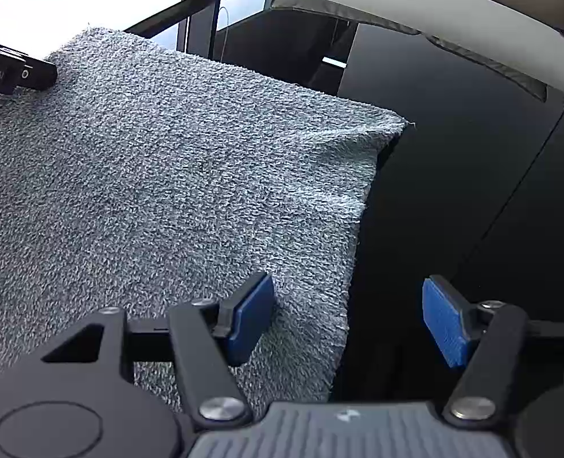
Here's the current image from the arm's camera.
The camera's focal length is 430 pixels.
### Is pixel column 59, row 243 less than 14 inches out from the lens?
Yep.

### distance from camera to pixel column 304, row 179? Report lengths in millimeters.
Approx. 201 millimeters.

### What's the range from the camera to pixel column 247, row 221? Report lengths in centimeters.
Approx. 18.0 centimeters.

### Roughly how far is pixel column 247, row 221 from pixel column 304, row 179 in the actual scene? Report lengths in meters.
Approx. 0.038 meters.

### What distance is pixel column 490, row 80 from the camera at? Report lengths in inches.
Approx. 15.2 inches.

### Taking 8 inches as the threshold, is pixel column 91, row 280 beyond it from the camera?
Nope.

